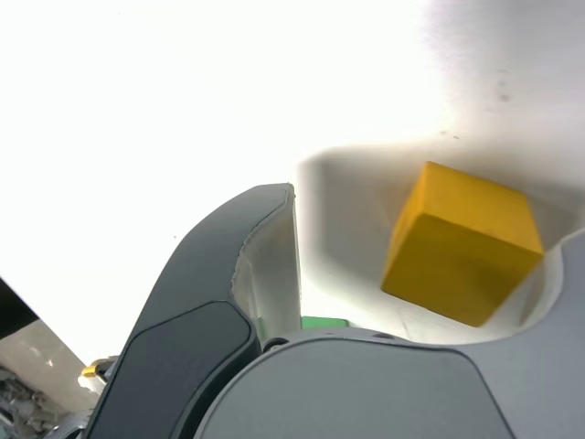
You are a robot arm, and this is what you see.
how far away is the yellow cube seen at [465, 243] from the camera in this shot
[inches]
Maybe 4.4 in.

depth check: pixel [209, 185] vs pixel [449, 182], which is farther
Pixel [209, 185] is deeper.

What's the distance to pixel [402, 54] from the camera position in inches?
Approximately 5.0 in.

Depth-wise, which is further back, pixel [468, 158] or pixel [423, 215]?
Looks like pixel [468, 158].

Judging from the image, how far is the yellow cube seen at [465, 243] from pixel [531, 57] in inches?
Approximately 2.6 in.

